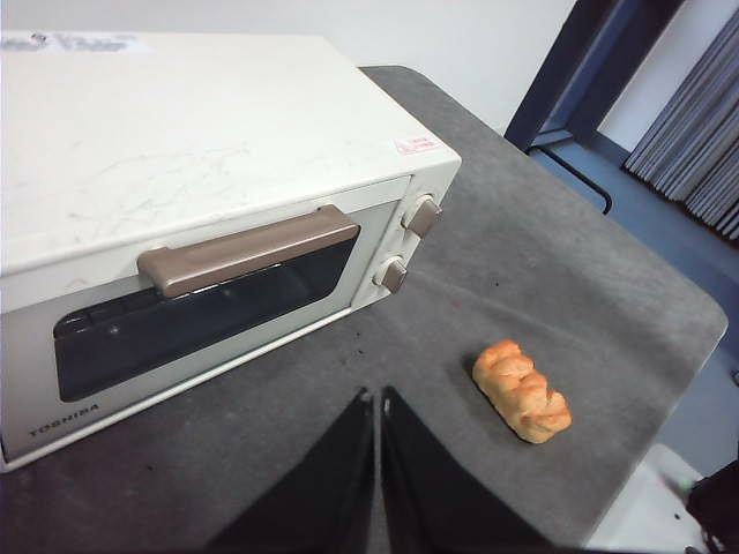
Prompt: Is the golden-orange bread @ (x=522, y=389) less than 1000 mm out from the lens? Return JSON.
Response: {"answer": true}

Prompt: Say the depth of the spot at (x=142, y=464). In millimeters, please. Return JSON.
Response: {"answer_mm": 382}

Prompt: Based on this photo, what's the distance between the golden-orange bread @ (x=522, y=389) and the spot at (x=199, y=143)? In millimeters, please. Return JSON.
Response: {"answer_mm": 363}

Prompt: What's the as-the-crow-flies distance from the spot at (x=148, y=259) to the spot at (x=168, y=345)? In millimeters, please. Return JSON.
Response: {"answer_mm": 109}

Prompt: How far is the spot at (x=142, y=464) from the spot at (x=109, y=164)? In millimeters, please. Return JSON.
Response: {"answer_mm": 222}

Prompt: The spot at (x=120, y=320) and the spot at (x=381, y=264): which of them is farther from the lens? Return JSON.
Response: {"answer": "spot at (x=381, y=264)"}

